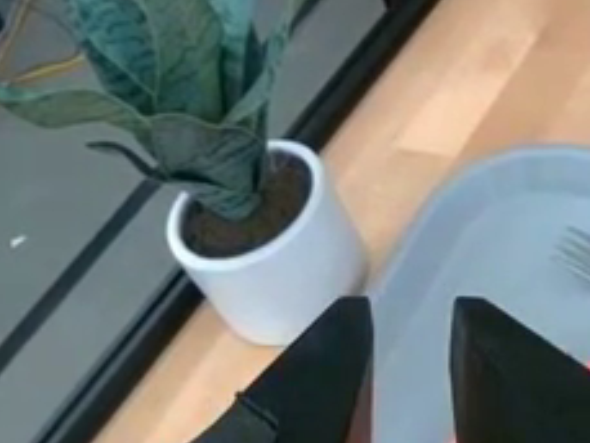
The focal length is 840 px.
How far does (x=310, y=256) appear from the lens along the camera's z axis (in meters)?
0.443

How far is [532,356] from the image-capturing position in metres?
0.086

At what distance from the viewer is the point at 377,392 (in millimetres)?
429

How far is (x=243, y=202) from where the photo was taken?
0.453 meters

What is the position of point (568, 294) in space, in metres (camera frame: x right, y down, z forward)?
(0.141, 0.038, 0.425)

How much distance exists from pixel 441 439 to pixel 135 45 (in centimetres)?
23.6

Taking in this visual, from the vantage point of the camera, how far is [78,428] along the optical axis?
1.579 feet

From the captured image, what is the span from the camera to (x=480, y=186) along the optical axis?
0.482m

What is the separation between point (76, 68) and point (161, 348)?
2.405 m

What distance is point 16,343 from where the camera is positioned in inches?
75.10

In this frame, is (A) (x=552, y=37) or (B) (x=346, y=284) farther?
(A) (x=552, y=37)

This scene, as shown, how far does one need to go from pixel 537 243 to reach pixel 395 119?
16.3cm

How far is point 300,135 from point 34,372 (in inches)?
56.05

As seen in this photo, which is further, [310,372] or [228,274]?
[228,274]

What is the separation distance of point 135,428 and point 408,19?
1.195 feet

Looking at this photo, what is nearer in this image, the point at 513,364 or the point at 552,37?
the point at 513,364

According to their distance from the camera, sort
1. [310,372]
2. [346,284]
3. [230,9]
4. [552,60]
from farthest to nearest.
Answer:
[552,60] > [346,284] > [230,9] > [310,372]

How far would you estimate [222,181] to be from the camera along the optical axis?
1.403ft

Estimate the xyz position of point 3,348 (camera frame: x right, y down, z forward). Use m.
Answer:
(-0.652, 0.285, 1.907)

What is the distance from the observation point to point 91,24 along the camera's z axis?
39.5 cm

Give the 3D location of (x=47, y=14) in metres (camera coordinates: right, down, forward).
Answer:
(-0.916, -0.773, 3.111)

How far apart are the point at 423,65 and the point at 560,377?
21.62 inches

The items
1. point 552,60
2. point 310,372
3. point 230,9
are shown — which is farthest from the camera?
point 552,60
